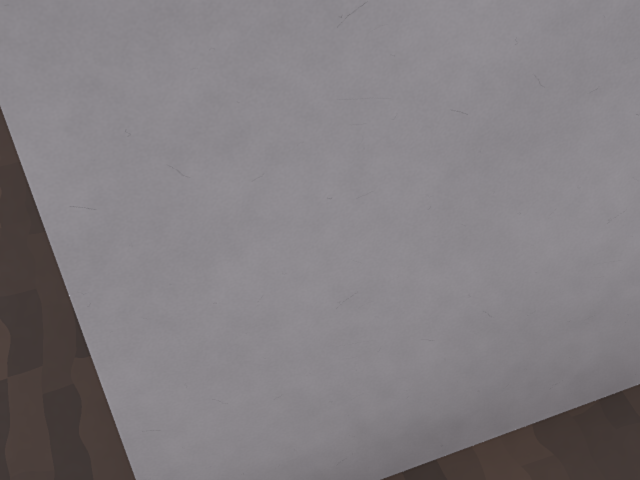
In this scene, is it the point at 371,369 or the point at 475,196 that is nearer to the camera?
the point at 475,196

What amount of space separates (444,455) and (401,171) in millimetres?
159

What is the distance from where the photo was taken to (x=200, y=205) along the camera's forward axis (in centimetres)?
18.2

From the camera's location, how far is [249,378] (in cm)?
23.4

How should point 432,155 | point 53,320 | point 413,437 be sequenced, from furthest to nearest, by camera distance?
point 53,320, point 413,437, point 432,155

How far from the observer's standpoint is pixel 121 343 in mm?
203

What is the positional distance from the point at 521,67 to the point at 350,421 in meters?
0.136

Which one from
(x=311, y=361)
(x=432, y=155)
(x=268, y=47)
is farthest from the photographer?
(x=311, y=361)

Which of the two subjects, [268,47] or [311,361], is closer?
[268,47]

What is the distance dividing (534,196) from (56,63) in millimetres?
135

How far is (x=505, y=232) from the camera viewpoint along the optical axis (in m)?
0.231

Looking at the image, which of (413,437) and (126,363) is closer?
(126,363)

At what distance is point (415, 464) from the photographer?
0.313m

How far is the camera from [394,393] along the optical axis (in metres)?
0.270

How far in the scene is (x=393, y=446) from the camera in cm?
29.6

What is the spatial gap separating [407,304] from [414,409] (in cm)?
6.1

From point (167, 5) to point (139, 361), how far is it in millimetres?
100

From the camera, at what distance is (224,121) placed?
0.168m

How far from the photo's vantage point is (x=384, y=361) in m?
0.254

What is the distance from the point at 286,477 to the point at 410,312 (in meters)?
0.084

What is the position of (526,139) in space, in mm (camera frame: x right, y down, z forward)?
(53, -26, 207)

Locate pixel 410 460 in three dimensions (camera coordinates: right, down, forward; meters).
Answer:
(0.035, 0.085, 0.309)

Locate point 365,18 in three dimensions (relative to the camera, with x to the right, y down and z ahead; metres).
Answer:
(0.009, -0.045, 0.164)
